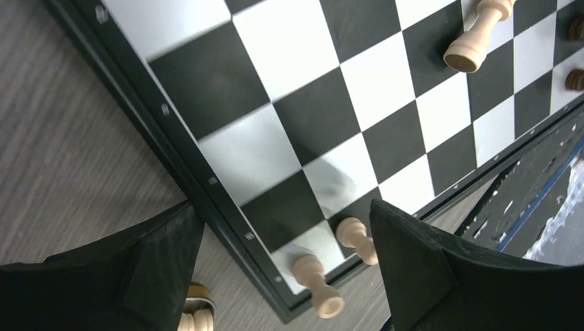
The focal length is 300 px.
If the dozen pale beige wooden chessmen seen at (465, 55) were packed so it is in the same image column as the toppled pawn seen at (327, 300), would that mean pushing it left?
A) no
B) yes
B
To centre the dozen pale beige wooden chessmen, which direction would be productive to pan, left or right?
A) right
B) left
A
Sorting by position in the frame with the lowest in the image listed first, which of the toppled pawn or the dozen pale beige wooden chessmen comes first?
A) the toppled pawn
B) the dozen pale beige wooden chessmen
A
